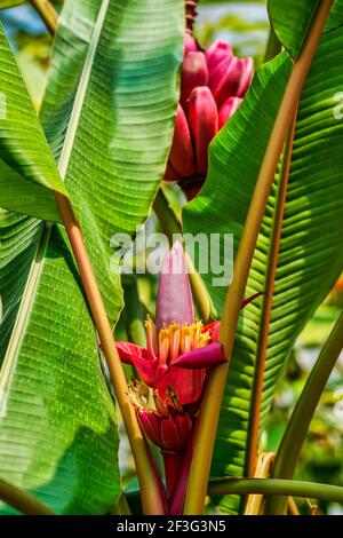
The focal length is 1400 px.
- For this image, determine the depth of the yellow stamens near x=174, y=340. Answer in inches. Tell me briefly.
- Approximately 42.0 in.
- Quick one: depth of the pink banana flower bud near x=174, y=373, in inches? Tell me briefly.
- The camera is 41.2 in from the pink banana flower bud near x=174, y=373.
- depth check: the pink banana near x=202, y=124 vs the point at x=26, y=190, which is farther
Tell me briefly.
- The pink banana near x=202, y=124 is deeper.
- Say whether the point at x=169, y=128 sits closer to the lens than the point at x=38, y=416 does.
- No.
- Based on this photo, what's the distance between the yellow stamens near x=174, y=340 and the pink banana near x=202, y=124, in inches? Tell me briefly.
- I get 13.8 in.
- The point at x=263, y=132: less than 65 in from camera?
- Yes.
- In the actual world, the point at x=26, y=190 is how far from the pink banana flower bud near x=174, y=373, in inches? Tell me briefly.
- My estimate is 7.4 in.
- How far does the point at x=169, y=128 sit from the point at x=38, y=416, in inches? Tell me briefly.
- About 13.7 in.
